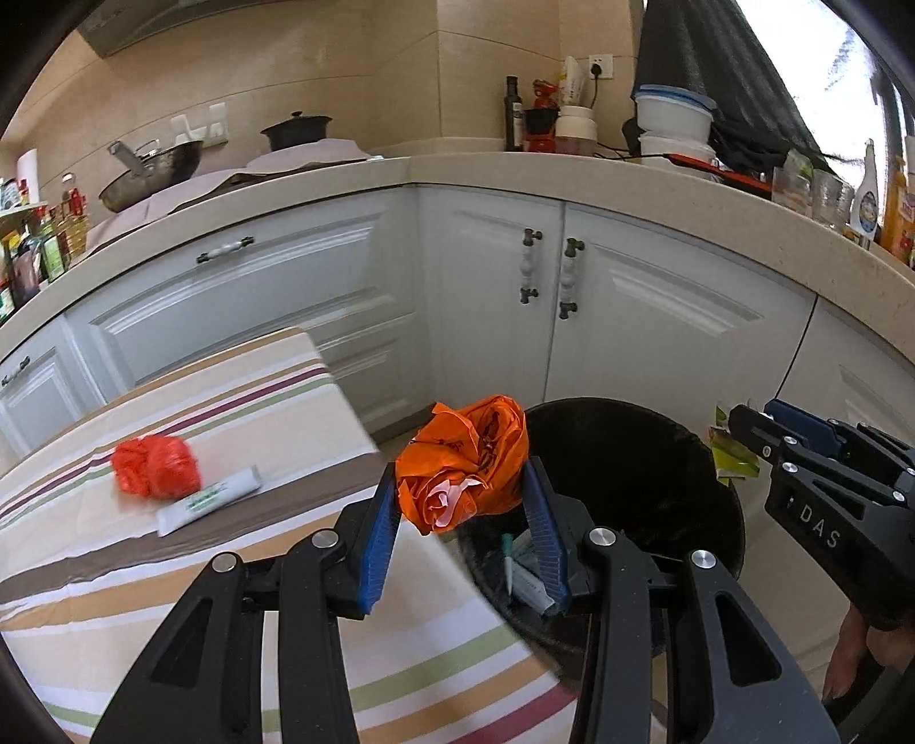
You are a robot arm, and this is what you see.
Camera-to-black trash bin range? No need to be exact.
About 0.35m
Find which of the crumpled orange plastic bag and the beige counter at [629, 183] lies farther from the camera.
The beige counter
Does the crumpled orange plastic bag have a width larger than 0.02m?
Yes
Depth estimate for the white tube, please. No need to be exact.
About 0.17m
